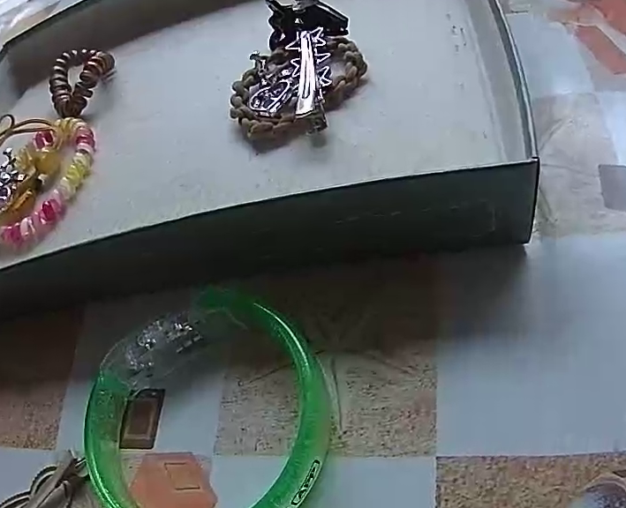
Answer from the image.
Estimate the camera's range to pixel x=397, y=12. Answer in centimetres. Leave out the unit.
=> 23.6
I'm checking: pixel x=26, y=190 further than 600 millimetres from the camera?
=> No
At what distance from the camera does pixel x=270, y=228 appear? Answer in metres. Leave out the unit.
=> 0.149
